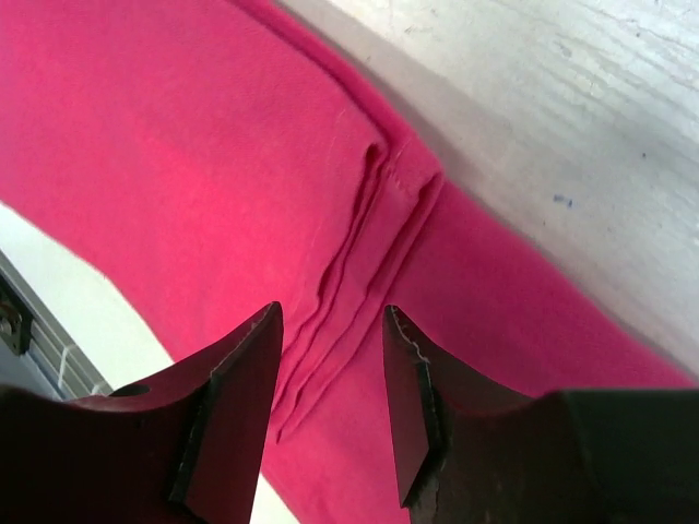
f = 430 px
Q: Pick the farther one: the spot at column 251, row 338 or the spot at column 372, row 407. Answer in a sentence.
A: I think the spot at column 372, row 407.
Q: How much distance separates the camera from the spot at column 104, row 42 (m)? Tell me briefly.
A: 0.231m or so.
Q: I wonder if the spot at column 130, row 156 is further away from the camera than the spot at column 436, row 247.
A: Yes
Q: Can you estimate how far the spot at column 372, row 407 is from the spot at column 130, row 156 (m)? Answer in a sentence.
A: I get 0.201m.
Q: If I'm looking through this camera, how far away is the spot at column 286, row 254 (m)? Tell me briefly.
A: 0.209m from the camera.
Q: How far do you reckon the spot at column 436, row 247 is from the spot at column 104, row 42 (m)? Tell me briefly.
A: Close to 0.213m.
